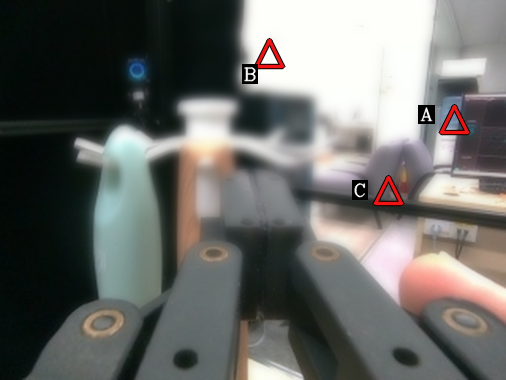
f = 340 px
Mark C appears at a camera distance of 3.43 meters.
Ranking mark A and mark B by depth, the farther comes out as mark B.
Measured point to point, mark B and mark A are 2.30 meters apart.
